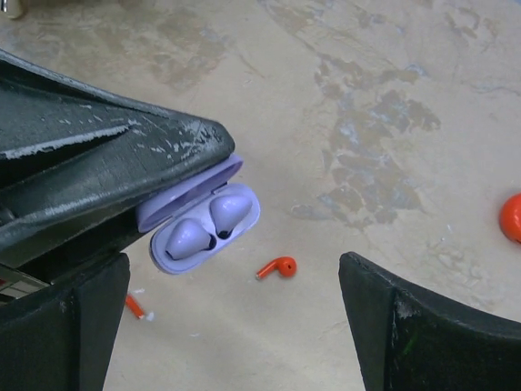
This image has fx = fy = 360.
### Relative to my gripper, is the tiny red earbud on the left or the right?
right

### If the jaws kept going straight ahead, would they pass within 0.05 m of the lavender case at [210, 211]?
Yes

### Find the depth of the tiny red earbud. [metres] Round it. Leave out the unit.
0.28

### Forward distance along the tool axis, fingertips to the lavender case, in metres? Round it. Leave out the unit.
0.01

